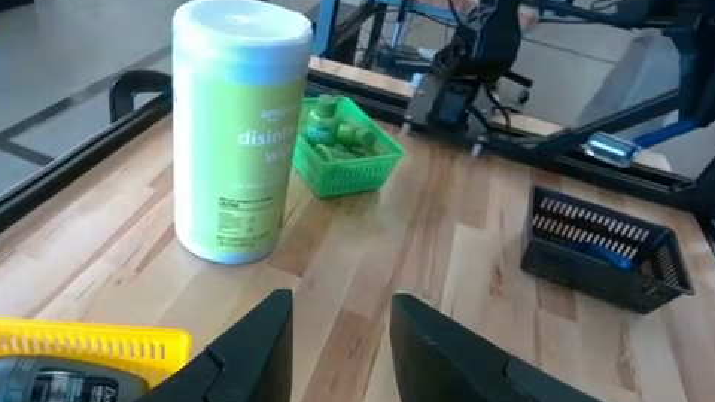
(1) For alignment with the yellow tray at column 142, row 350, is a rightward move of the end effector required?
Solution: no
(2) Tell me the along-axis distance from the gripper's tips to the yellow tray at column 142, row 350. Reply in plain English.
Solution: Looks like 18.8 cm.
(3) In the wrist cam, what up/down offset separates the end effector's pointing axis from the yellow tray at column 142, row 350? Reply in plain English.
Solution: Jog 13.1 cm down.
